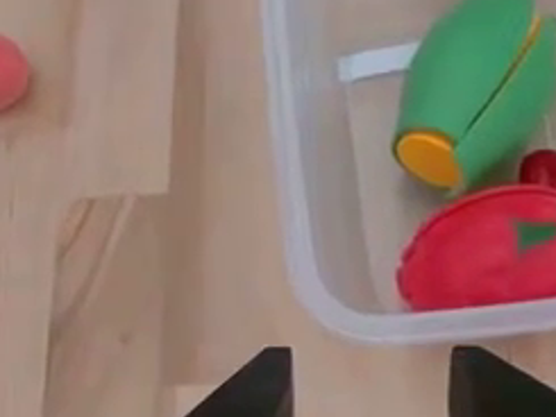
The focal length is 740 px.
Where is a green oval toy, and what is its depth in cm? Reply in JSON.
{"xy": [475, 75], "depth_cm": 24.8}
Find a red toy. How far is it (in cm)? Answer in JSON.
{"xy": [514, 250], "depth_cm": 22.8}
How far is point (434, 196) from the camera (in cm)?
28.7
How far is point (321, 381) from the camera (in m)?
0.271
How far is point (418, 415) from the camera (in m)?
0.264
